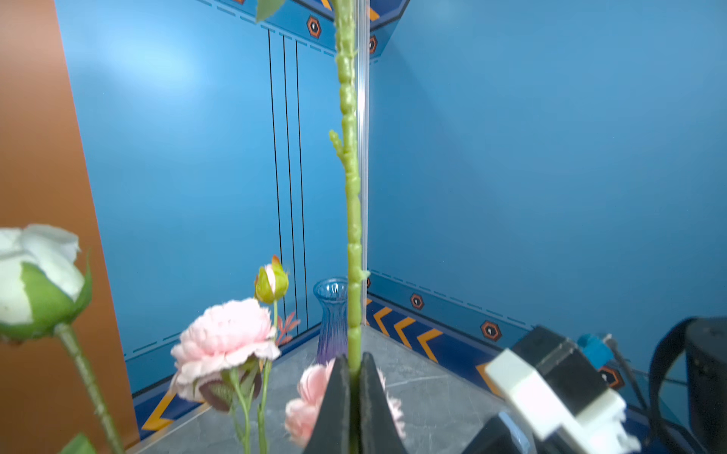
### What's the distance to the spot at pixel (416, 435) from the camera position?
47.9 cm.

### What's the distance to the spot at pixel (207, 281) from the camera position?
54.6 cm.

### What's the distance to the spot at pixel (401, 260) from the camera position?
76.2 cm.

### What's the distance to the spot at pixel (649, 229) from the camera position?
40.9 cm.

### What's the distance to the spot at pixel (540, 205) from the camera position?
50.5 cm.

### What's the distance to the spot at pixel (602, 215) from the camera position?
44.5 cm.

